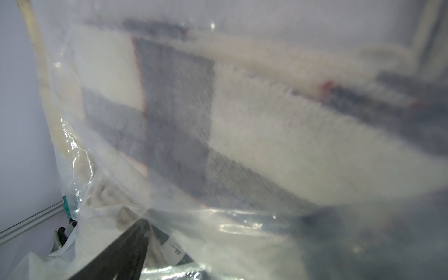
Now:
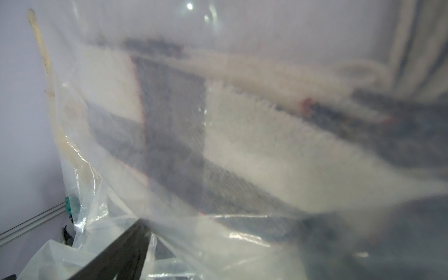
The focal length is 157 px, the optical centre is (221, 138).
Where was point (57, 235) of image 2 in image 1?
[54, 234]
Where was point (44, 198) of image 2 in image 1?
[41, 197]
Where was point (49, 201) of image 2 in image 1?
[46, 200]
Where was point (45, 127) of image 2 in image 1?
[42, 123]
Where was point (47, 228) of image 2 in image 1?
[44, 227]
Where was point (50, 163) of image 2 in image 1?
[47, 161]
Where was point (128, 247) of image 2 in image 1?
on the gripper
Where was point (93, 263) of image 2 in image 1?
on the gripper
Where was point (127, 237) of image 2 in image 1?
on the gripper
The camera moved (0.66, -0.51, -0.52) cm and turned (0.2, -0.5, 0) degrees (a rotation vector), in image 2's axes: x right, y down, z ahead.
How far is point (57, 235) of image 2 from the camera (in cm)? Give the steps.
In image 1: (54, 234)
Lens distortion: small, but non-square pixels can throw off triangulation
Estimated depth: about 68.2 cm
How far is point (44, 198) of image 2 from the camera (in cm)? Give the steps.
In image 1: (41, 197)
Lens distortion: small
Without the rotation = (41, 197) rotated by (-0.2, 0.5, 0) degrees = (44, 197)
Disparity in y = 197 - 198 = -1 px, too small to triangulate
Estimated depth: about 53.0 cm
